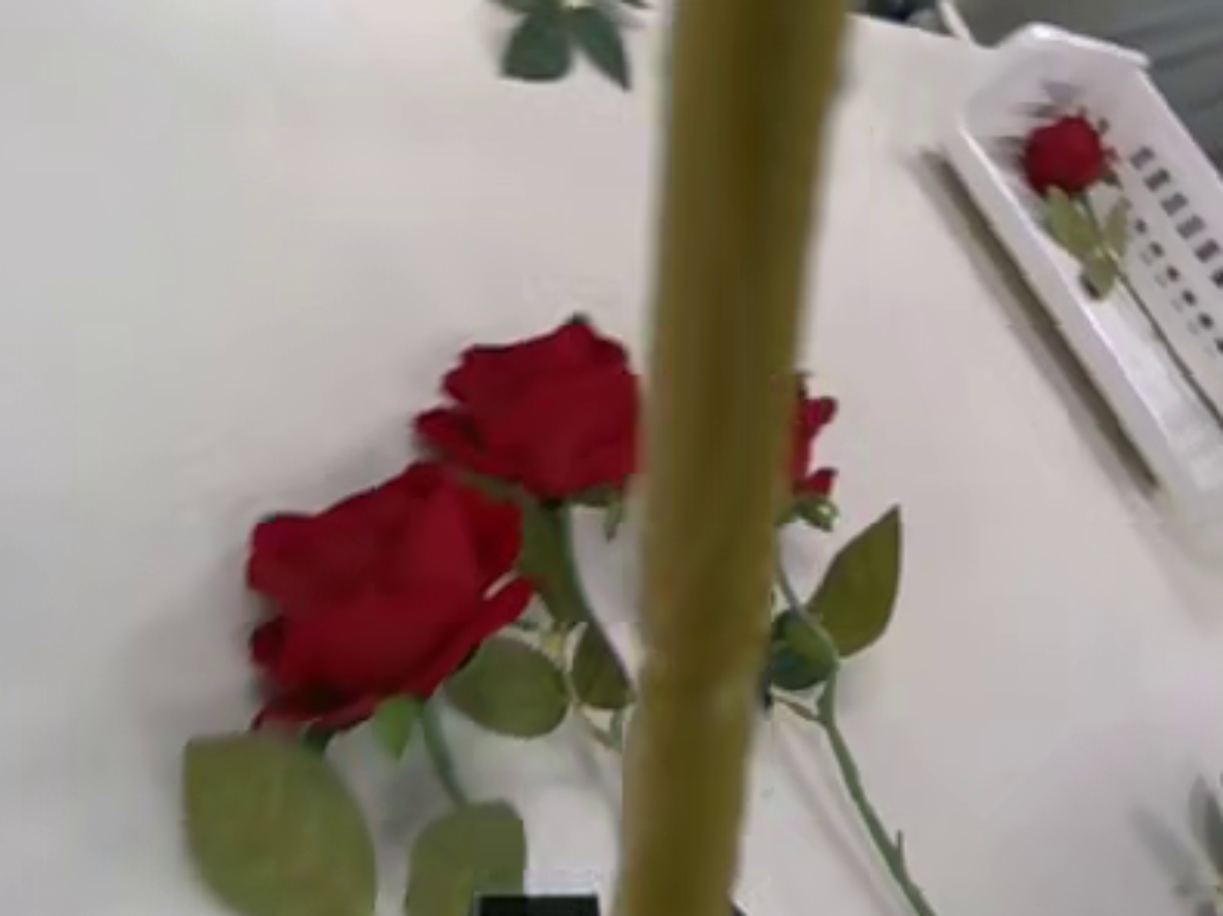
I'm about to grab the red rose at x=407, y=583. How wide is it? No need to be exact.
85 millimetres
